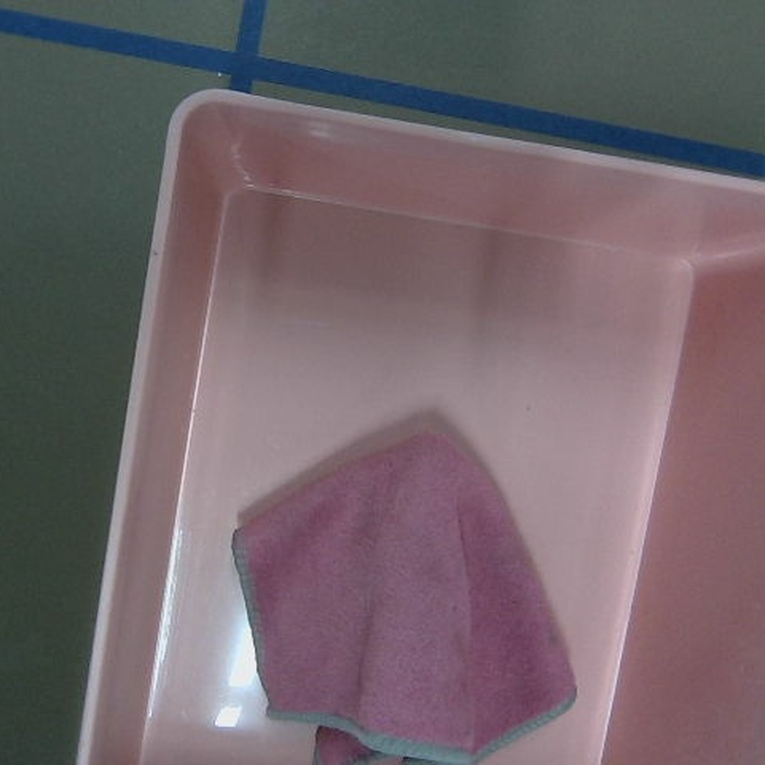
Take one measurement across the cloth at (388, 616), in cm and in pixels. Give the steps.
Actual span ≈ 13.6 cm
Edges: (261, 675), (527, 553)
Span in pixels = √((527 − 261)² + (675 − 553)²) = 293 px
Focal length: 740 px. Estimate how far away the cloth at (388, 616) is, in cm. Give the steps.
Distance from the camera = focal length × actual span / span in pixels = 740 × 13.6 / 293 = 34.3 cm
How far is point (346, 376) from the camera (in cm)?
34.2
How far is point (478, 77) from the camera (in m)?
0.337
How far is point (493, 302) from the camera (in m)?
0.342
